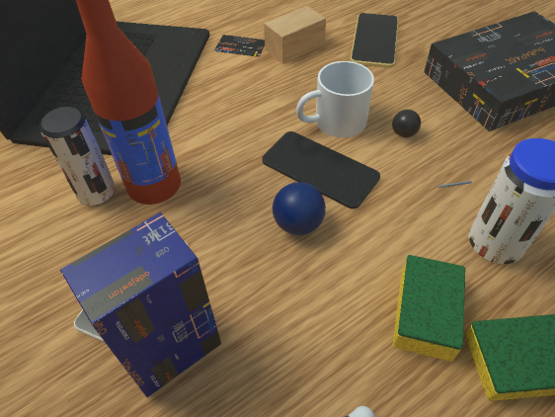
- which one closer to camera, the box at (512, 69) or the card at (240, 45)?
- the box
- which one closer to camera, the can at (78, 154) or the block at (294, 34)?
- the can
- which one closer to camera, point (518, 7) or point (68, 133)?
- point (68, 133)
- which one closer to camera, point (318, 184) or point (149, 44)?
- point (318, 184)
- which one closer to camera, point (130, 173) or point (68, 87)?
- point (130, 173)
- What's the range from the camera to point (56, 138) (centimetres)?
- 54.8 cm
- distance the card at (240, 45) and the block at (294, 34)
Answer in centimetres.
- 11.9 cm
